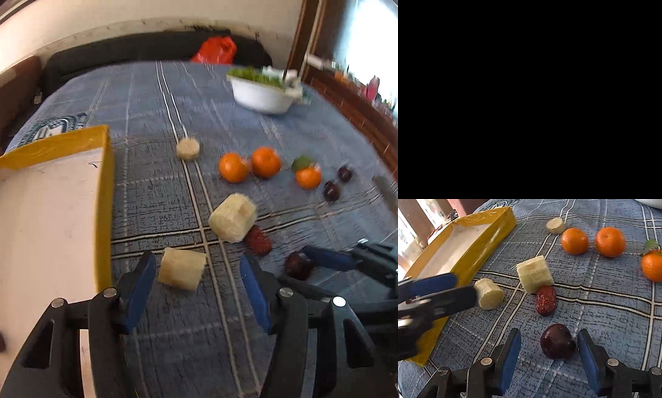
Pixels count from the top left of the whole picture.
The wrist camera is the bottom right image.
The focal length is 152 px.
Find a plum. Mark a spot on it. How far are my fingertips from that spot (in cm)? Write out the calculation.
Where the fingertips would meet: at (549, 334), depth ≈ 12.9 cm
Plum: at (557, 341), depth ≈ 11.3 cm
Forward = object depth - fingertip depth = 11.3 - 12.9 = -1.6 cm
Right of the fingertips ≈ 0.6 cm
Down from the fingertips ≈ 0.1 cm
Distance = √(forward² + right² + down²) = √((-1.6)² + 0.6² + 0.1²) = 1.7 cm
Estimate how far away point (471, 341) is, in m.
0.153
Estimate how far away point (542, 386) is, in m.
0.110
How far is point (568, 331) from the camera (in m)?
0.121
